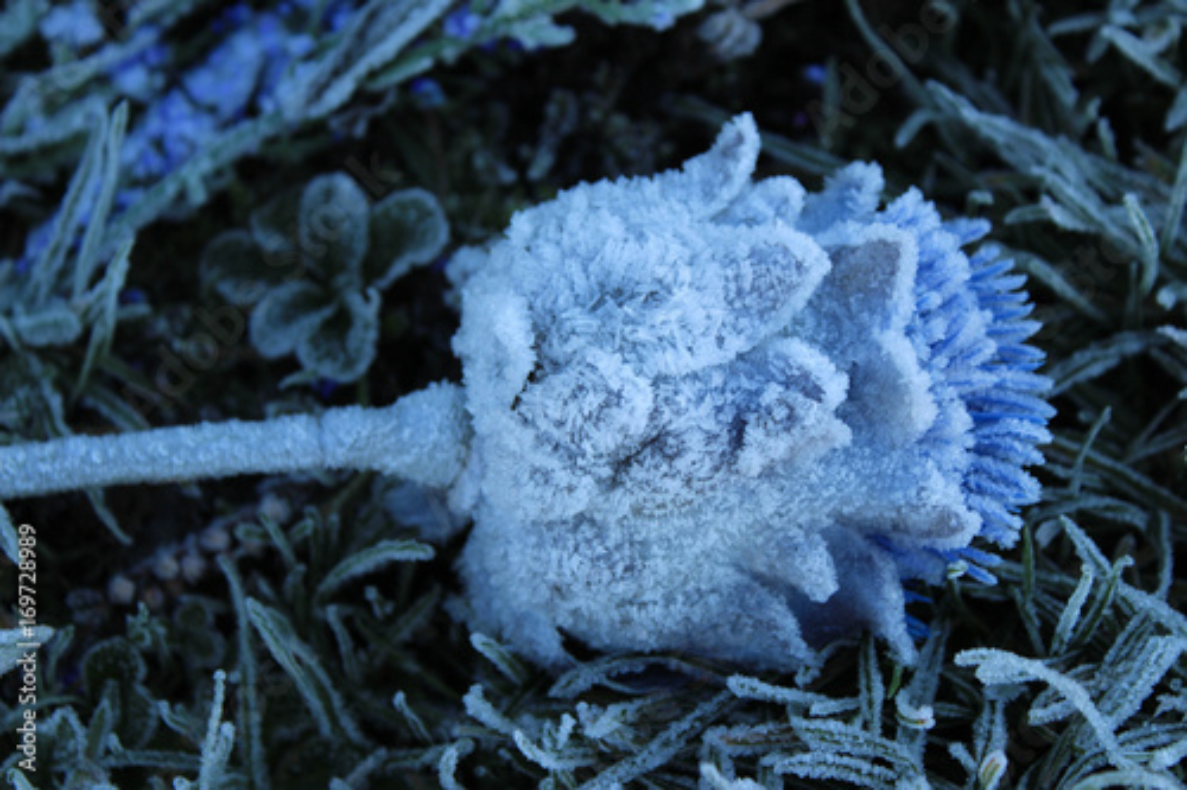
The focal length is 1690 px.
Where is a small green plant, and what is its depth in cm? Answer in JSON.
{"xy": [324, 269], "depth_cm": 20.8}
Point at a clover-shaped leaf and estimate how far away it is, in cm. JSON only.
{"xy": [333, 226], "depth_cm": 20.8}
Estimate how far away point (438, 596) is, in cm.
19.2
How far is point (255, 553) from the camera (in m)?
0.19
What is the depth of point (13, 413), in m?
0.19
